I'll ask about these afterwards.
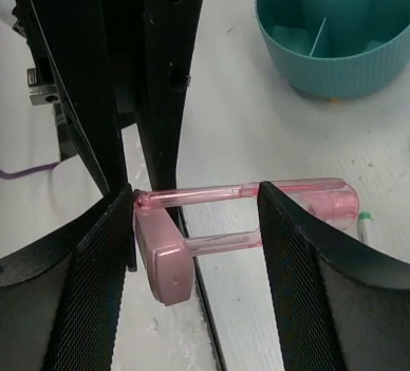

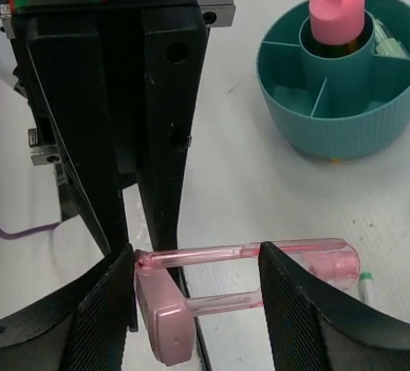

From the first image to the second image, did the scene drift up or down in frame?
down
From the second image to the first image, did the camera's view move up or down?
down
